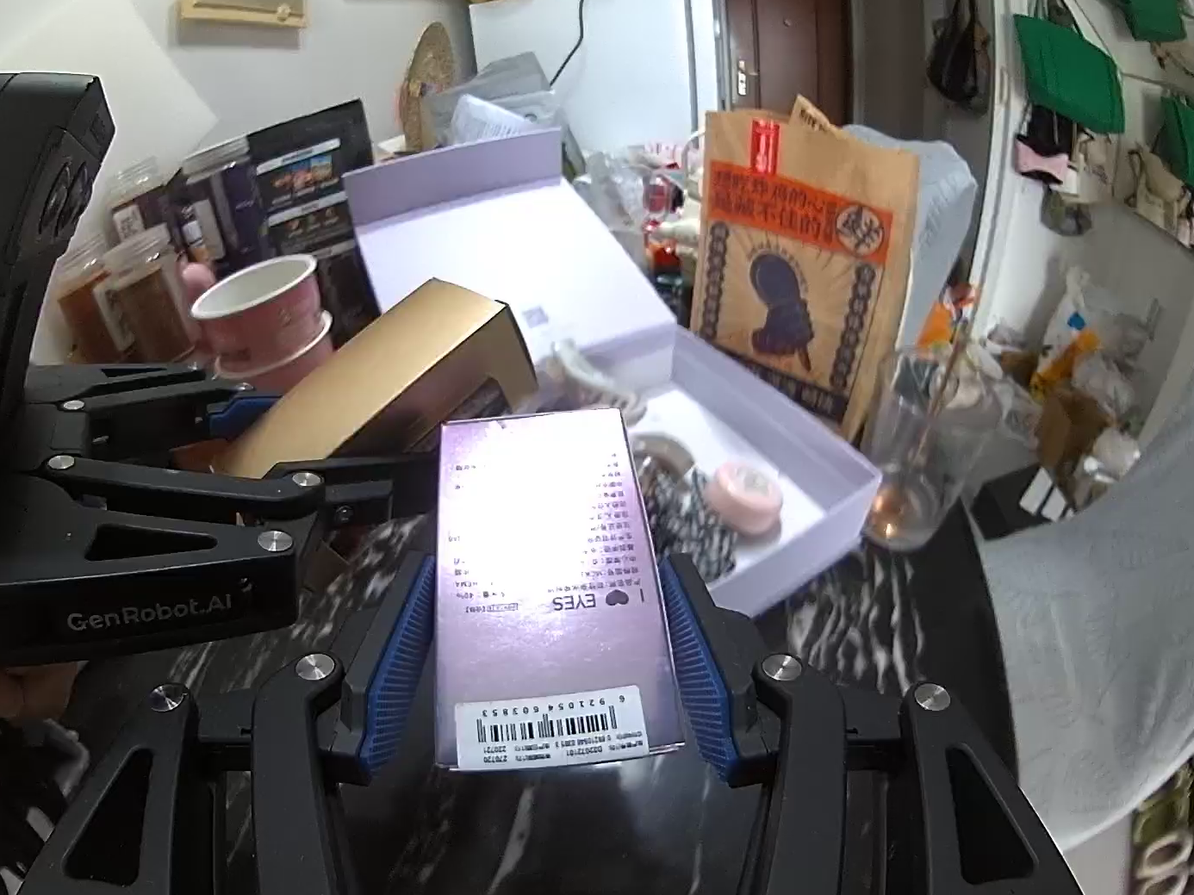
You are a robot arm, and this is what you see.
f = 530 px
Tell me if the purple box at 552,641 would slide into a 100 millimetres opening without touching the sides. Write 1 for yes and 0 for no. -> 1
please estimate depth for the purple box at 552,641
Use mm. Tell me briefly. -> About 104 millimetres from the camera.
